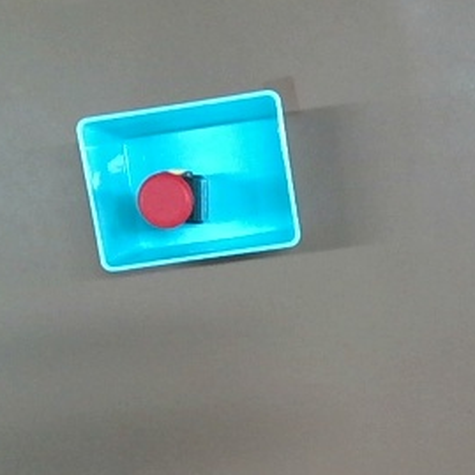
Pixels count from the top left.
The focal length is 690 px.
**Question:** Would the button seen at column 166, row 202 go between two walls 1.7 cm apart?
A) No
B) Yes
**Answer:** A

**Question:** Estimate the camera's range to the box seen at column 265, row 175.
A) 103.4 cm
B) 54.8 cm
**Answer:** B

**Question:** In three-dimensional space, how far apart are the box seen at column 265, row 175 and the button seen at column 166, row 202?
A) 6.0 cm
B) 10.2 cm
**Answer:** B

